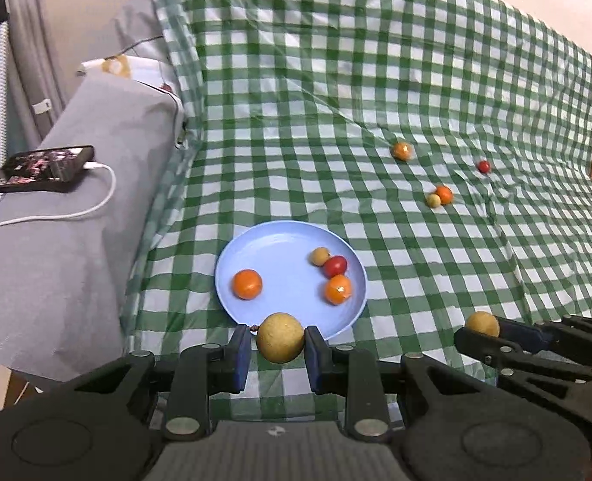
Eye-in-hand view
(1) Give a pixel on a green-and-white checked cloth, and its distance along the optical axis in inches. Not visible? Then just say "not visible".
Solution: (374, 76), 26.4 inches
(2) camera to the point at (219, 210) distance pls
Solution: 19.7 inches
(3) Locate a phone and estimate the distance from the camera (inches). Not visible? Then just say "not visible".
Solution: (42, 169), 11.6 inches
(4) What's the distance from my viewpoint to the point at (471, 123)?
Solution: 28.9 inches
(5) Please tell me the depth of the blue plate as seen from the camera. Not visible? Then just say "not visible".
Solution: 18.5 inches
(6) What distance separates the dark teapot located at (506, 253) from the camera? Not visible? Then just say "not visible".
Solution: not visible
